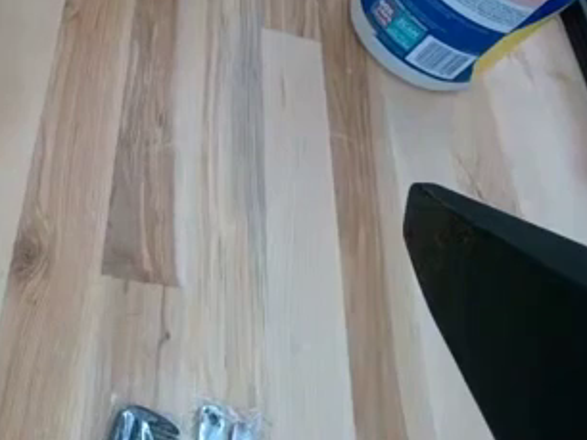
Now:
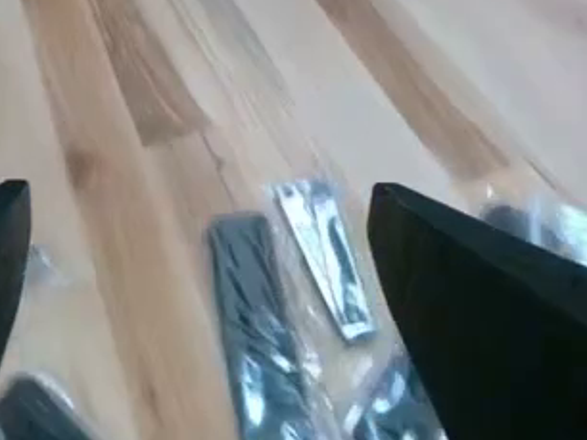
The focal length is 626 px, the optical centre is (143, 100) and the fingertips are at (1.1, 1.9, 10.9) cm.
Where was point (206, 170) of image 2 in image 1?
[148, 337]
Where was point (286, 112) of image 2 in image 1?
[252, 320]
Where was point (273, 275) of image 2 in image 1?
out of view
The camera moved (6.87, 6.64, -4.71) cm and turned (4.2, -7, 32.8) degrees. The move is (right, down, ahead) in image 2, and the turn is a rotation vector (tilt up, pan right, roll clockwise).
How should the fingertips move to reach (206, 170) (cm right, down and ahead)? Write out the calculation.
Same point in image 1: (148, 337)
Lens distortion: small
Corrected for the turn = (148, 337) rotated by (-4.2, 7, -32.8) degrees = (370, 329)
Shift in x = 370 − 206 = 164 px
Pixels from centre = 370 − 143 = 227 px
Depth = (focal length × move right − pixels from centre × move ahead) / shift = (626 × 6.87 − 227 × (-4.71)) / 164 = (4300.62 − (-1069.17)) / 164 = 5369.79 / 164 = 32.7 cm
Right of the camera = (x − centre x) × depth / focal length = (206 − 143) × 32.7 / 626 = 3.3 cm
Down from the camera = (y − centre y) × depth / focal length = (170 − 100) × 32.7 / 626 = 3.7 cm
From the fingertips = (right, down, depth) − fingertips = (3.3, 3.7, 32.7) − (1.1, 1.9, 10.9) = (2.2, 1.8, 21.8) cm
Between the fingers? no
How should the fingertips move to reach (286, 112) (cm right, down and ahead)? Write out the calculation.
Same point in image 1: (252, 320)
Lens distortion: small
Corrected for the turn = (252, 320) rotated by (-4.2, 7, -32.8) degrees = (456, 257)
Shift in x = 456 − 286 = 170 px
Pixels from centre = 456 − 143 = 313 px
Depth = (focal length × move right − pixels from centre × move ahead) / shift = (626 × 6.87 − 313 × (-4.71)) / 170 = (4300.62 − (-1474.23)) / 170 = 5774.85 / 170 = 34.0 cm
Right of the camera = (x − centre x) × depth / focal length = (286 − 143) × 34.0 / 626 = 7.8 cm
Down from the camera = (y − centre y) × depth / focal length = (112 − 100) × 34.0 / 626 = 0.7 cm
From the fingertips = (right, down, depth) − fingertips = (7.8, 0.7, 34.0) − (1.1, 1.9, 10.9) = (6.7, -1.2, 23.1) cm
Between the fingers? no
